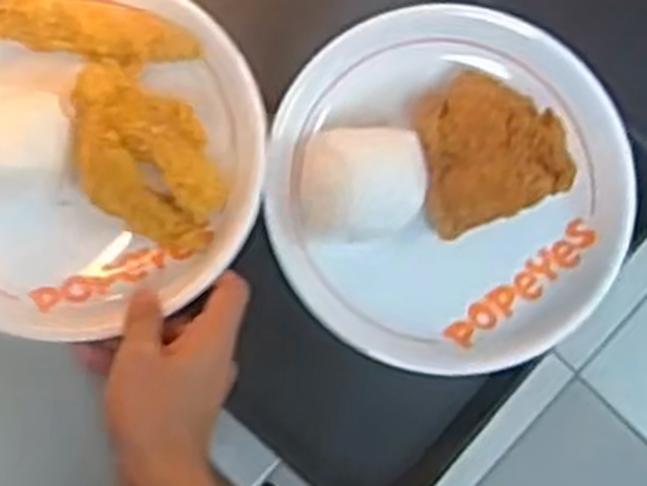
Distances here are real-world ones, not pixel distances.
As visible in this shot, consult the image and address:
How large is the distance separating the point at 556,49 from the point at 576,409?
0.915 m

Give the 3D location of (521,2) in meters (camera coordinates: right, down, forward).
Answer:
(0.126, -0.154, 0.698)

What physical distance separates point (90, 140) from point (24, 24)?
3.20 inches

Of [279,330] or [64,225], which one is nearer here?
[279,330]

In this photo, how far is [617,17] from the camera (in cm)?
69.8

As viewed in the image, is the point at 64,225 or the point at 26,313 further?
the point at 64,225

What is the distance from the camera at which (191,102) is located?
63.5 centimetres

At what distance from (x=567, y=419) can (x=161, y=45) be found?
1020 mm

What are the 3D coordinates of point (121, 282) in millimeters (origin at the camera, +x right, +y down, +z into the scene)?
(-118, 23, 619)

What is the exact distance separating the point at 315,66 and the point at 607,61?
191 mm

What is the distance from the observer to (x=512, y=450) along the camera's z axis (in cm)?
146.6

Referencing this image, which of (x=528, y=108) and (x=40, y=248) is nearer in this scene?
(x=528, y=108)

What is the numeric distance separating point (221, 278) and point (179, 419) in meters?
0.101

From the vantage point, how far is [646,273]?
1.519 m

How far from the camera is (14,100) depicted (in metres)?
0.597

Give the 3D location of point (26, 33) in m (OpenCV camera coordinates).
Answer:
(-0.170, -0.120, 0.611)

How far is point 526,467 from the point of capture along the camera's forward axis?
1.471m

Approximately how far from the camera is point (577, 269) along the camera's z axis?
663 millimetres

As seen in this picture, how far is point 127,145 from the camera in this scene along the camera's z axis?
60.9cm

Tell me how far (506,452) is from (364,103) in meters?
0.906

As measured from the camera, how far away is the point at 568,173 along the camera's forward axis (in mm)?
623
